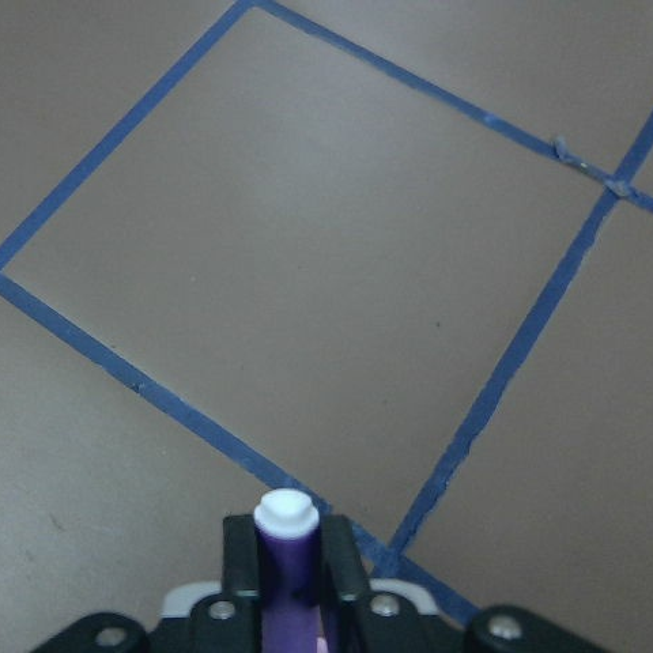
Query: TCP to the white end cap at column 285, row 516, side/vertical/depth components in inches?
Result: Left 0.1 in, then up 0.7 in, then back 0.7 in.
